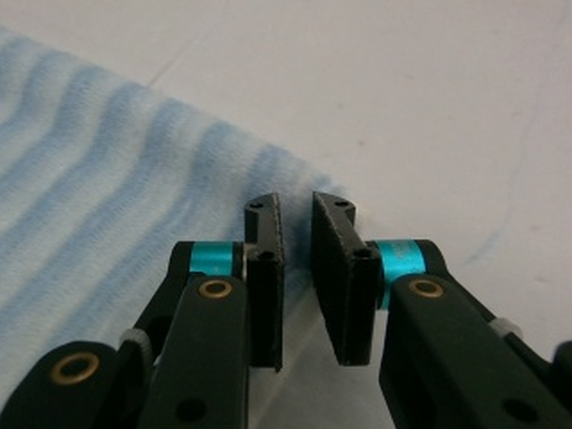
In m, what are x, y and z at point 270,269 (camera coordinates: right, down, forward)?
(-0.003, 0.010, 0.072)

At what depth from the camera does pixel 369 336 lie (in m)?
0.077

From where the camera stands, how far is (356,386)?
0.321ft

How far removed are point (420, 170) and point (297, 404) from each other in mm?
81

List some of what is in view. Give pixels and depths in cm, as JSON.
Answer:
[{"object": "towel", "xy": [11, 206], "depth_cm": 12.3}]

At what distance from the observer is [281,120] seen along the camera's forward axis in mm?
141

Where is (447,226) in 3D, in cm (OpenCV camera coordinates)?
(4.8, 0.3, 12.0)

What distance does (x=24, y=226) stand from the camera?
4.68 inches

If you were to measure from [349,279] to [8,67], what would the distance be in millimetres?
158

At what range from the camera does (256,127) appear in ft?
0.457

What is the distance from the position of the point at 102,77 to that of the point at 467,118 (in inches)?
5.16

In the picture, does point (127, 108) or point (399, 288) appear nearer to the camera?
point (399, 288)

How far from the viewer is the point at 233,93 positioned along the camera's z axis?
5.83 inches

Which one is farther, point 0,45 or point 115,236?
point 0,45

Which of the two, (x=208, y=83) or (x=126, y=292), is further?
(x=208, y=83)

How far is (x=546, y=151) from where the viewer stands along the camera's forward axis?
0.133 m

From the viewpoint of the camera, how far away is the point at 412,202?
0.406 ft

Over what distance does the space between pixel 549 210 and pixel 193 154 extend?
10.7 cm
